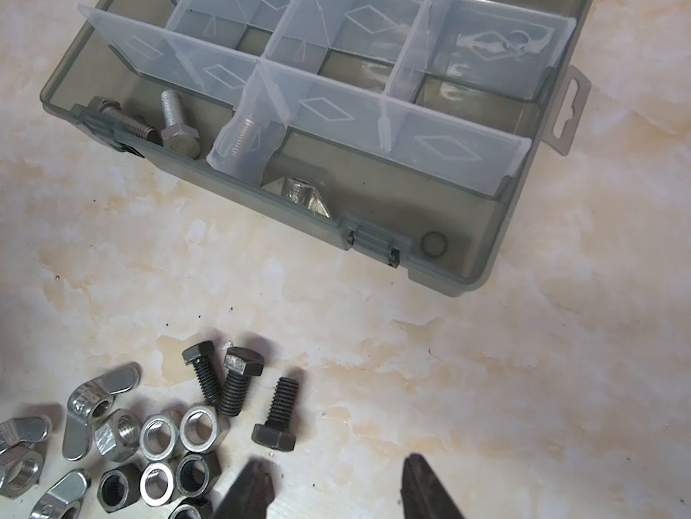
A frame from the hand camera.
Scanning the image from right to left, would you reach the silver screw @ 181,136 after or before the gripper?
After.
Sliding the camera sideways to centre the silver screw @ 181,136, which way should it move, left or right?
Left.
